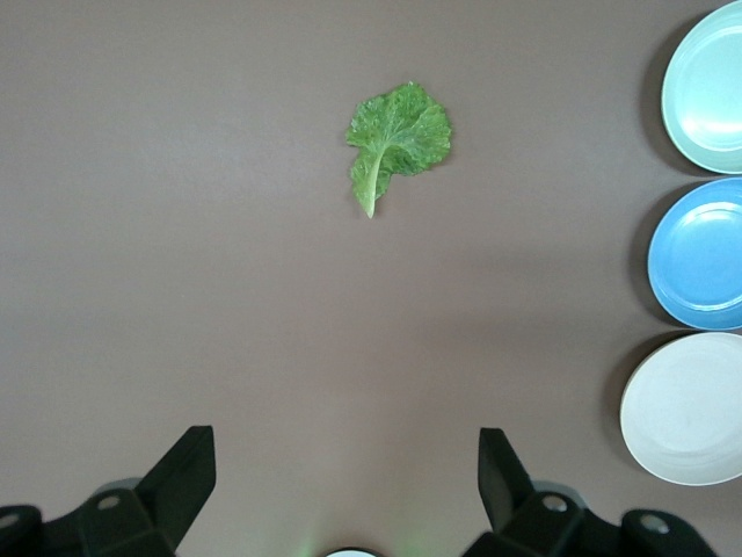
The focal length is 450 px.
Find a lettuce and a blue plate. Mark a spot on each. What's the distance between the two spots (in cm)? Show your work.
Lettuce: at (400, 128), depth ≈ 56.4 cm
Blue plate: at (693, 266), depth ≈ 59.0 cm
Gap across the image ≈ 42.7 cm
Depth gap = 59.0 - 56.4 = 2.6 cm
Straight-line distance = √(gap across the image² + depth gap²) = √(42.7² + 2.6²) = 42.8 cm
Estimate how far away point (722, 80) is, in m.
0.544
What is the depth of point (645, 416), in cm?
63.2
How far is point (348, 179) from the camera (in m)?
0.595
